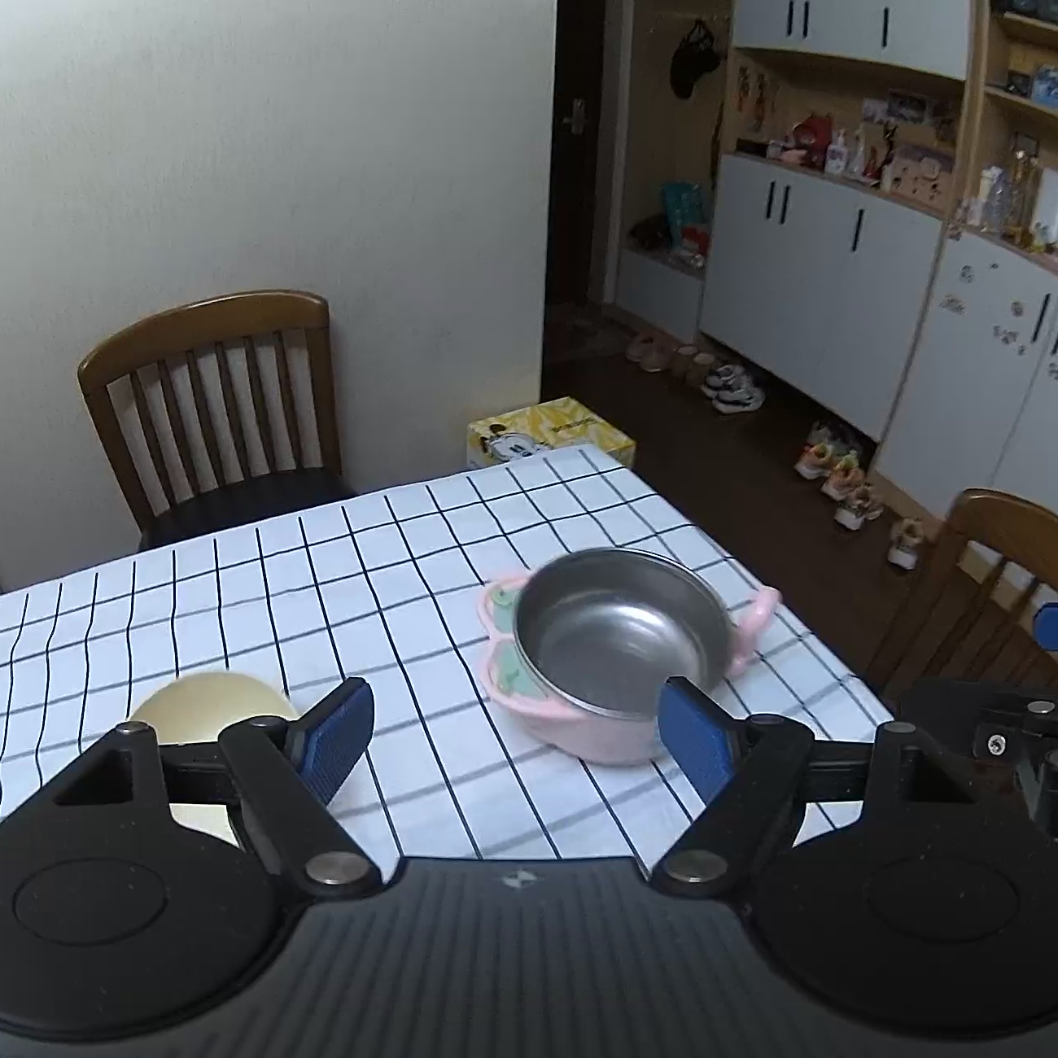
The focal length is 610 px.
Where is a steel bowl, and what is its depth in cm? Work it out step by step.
Pixel: (607, 622)
Edge pixels: (514, 620), (733, 647)
Size in the image = √((733 - 514)² + (647 - 620)²) = 221 px
Actual size ≈ 12.3 cm
Depth = focal length · actual size / size in the image = 610 · 12.3 / 221 = 34.0 cm
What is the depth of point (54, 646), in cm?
36.6
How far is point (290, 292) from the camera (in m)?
0.91
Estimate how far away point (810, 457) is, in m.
1.86
